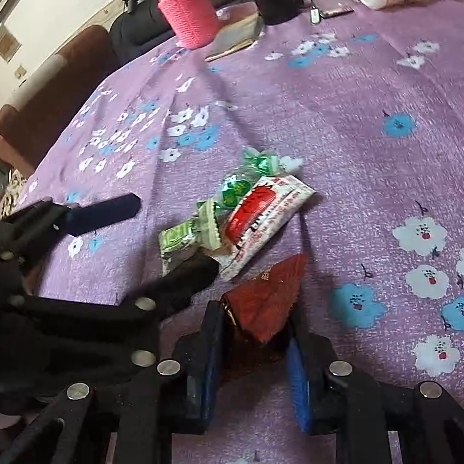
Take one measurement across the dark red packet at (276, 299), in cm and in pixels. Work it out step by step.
Actual span ≈ 3.0 cm
Endpoints: (235, 324), (301, 284)
Apparent span = √((301 - 235)² + (324 - 284)²) = 77 px
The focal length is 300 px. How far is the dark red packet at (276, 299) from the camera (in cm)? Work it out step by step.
Distance from the camera = focal length · actual span / apparent span = 300 · 3.0 / 77 = 11.7 cm
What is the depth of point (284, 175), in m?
0.181
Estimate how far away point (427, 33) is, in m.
0.213
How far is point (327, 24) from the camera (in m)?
0.298
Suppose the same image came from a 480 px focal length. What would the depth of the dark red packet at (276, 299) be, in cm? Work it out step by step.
Distance from the camera = focal length · actual span / apparent span = 480 · 3.0 / 77 = 18.7 cm
